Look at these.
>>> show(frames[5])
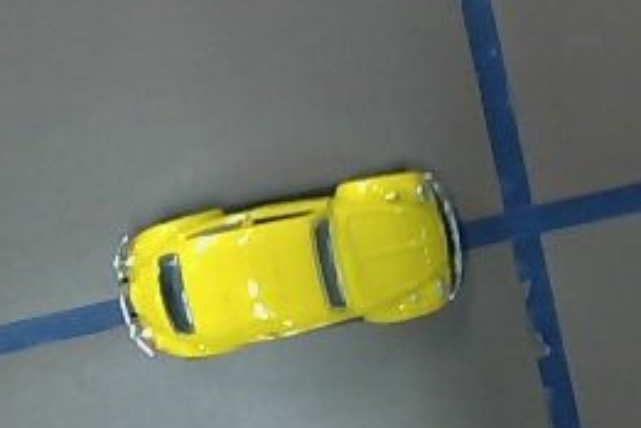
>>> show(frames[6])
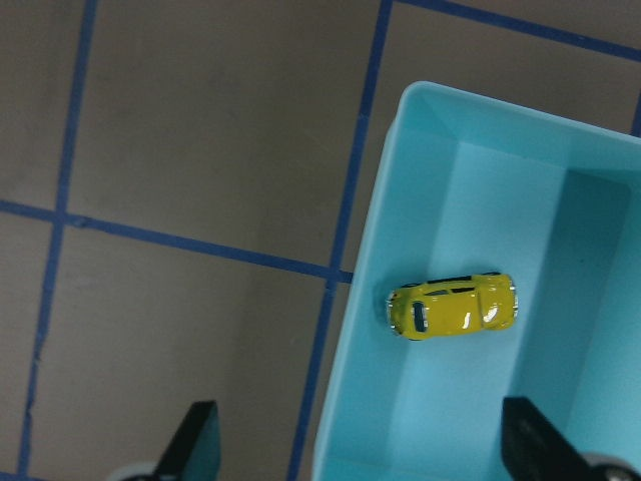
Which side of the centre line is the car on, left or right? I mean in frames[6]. right
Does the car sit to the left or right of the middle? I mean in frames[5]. left
